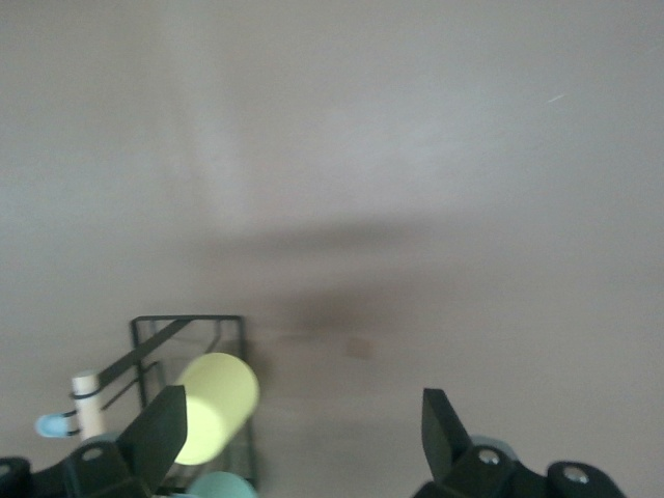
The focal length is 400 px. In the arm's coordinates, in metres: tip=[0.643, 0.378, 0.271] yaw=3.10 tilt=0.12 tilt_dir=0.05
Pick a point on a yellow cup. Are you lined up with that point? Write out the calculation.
Yellow cup: pixel (220, 383)
Spot straight below the gripper: (351, 273)
Offset right in the picture ≈ -0.110 m
Offset up in the picture ≈ -0.080 m
Picture right, in the arm's axes = (cos(yaw), sin(yaw)) = (cos(3.10), sin(3.10)) = (-0.999, 0.042)
Picture up, in the arm's axes = (-sin(yaw), cos(yaw)) = (-0.042, -0.999)
Move = offset right × picture right + offset up × picture up = -0.110 × (-0.999, 0.042) + (-0.080) × (-0.042, -0.999) = (0.113, 0.075) m
Goal = tip + move = (0.643, 0.378) + (0.113, 0.075) = (0.756, 0.453) m
Distance to move = √(0.113² + 0.075²) = 0.136 m
Lined up (within 0.02 m)? 0.136 ≥ 0.02, so no
